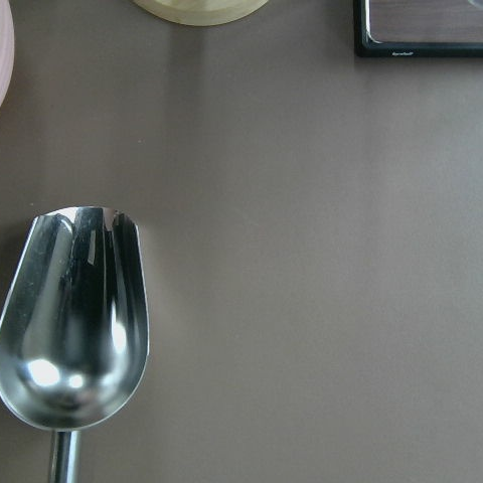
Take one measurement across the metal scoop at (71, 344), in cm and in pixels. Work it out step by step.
Actual size ≈ 14.7 cm
Edges: (47, 429), (111, 210)
Apparent size = √((111 − 47)² + (429 − 210)²) = 228 px
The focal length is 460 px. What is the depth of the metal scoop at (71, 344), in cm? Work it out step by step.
Distance = focal length × actual size / apparent size = 460 × 14.7 / 228 = 29.7 cm
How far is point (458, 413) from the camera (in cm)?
35.8
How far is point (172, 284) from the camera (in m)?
0.342
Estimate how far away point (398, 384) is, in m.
0.355
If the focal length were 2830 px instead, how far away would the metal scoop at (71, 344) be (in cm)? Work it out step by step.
Distance = focal length × actual size / apparent size = 2830 × 14.7 / 228 = 182.5 cm
